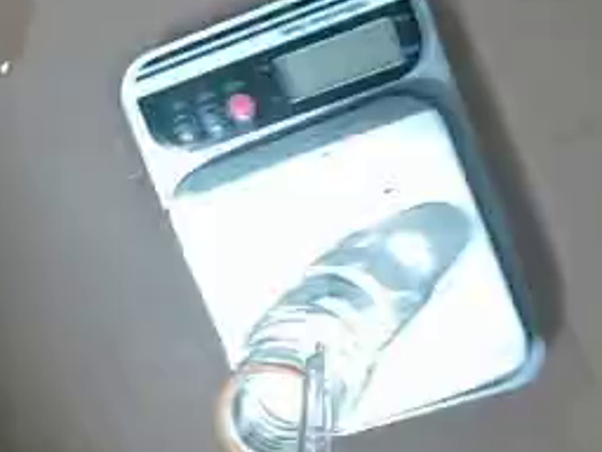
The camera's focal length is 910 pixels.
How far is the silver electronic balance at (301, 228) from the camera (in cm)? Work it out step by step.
Real span ≈ 14.1 cm
Edge pixels: (192, 270), (478, 161)
Span in the image = √((478 - 192)² + (270 - 161)²) = 306 px
Distance from the camera = focal length × real span / span in the image = 910 × 14.1 / 306 = 41.9 cm
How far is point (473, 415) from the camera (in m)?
0.456
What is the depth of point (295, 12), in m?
0.410
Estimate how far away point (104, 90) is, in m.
0.450
